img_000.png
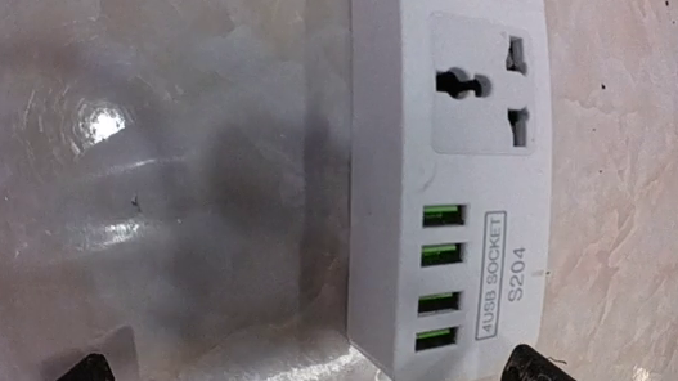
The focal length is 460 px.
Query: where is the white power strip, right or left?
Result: Right
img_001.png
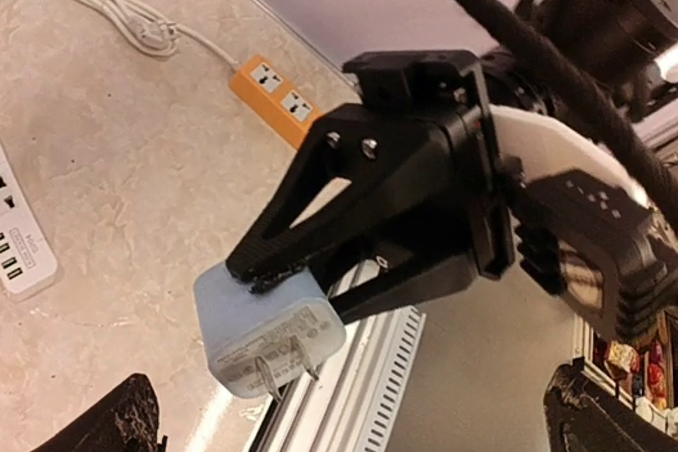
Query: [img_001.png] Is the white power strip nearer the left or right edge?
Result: Left
